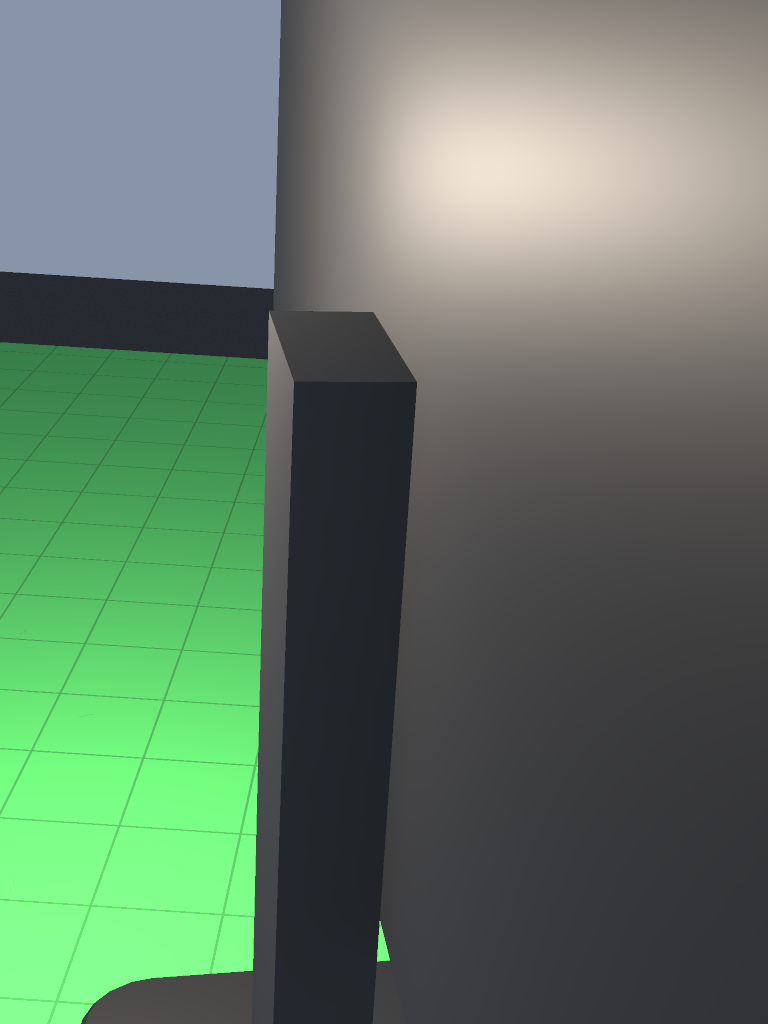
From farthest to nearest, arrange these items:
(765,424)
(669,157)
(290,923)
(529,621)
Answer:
(290,923), (529,621), (669,157), (765,424)

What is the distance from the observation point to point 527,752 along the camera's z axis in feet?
0.662

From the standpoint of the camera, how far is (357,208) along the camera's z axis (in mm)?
352

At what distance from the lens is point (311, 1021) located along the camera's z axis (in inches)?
13.11

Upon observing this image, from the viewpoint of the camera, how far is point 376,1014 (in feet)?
1.571

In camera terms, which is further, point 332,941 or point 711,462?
point 332,941

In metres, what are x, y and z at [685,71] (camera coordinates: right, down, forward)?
(0.031, -0.046, 0.140)

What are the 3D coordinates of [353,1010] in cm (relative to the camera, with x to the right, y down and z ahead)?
(-0.8, 12.4, 33.4)

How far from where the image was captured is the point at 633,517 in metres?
0.157

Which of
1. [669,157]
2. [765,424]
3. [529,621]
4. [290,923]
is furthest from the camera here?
[290,923]

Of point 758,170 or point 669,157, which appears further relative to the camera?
point 669,157

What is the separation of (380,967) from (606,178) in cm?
39.8

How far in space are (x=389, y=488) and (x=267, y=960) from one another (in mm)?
140

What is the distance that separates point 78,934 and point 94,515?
0.414m

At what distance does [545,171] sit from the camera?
0.620 ft

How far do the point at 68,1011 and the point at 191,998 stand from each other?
0.150 feet

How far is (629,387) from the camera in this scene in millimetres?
158

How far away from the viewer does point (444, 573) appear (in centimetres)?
25.6

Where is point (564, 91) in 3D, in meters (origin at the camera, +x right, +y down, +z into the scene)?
(0.024, -0.056, 0.180)

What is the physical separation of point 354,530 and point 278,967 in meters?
0.116

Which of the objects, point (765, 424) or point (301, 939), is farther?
point (301, 939)

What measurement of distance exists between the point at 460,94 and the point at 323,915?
0.191 meters

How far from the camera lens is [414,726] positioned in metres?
0.287
